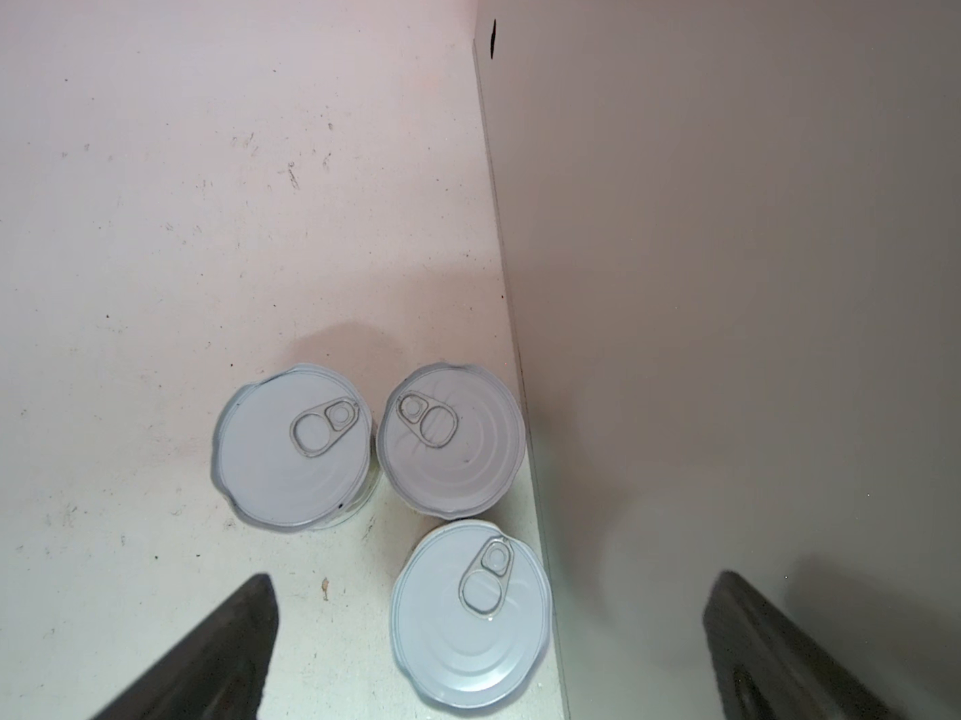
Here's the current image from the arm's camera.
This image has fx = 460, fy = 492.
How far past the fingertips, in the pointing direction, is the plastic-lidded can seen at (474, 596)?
77 mm
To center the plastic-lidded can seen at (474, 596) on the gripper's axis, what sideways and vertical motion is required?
left by 5 mm; down by 103 mm
